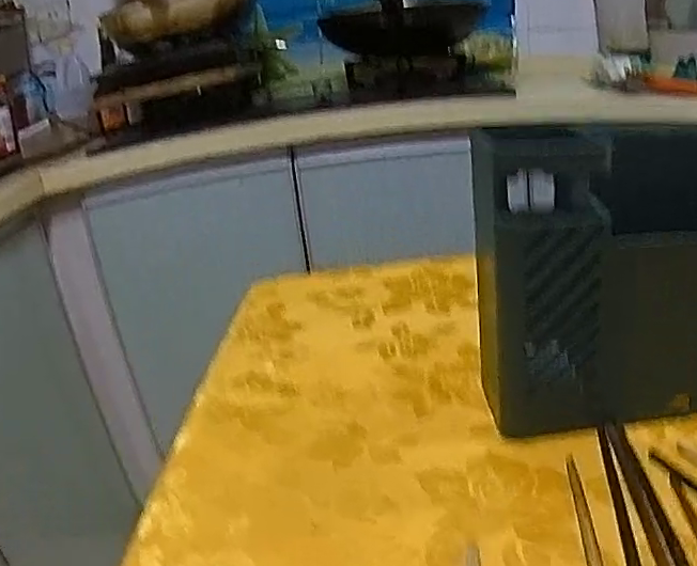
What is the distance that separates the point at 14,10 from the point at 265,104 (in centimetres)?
75.0

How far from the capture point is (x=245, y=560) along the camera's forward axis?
0.957 feet

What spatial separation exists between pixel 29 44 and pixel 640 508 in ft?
5.578

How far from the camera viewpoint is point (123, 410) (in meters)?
1.209

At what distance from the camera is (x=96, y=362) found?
1.169 metres

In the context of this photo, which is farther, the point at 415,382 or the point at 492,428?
the point at 415,382

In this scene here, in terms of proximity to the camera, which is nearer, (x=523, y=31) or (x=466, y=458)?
(x=466, y=458)

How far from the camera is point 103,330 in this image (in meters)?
1.143

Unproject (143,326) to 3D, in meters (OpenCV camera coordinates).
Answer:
(-0.364, 0.062, 1.137)

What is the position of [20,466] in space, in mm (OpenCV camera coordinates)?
(-502, 240, 879)

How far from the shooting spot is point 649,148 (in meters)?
0.326

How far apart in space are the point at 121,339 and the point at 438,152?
0.634 metres

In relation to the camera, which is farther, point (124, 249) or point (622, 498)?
point (124, 249)

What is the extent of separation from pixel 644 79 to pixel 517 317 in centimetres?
94.4

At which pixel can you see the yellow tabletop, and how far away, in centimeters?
(306, 484), 33.9 centimeters

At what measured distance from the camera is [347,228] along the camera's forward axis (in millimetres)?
1066

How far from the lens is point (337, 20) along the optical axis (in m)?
1.139

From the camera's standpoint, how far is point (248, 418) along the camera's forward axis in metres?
0.413
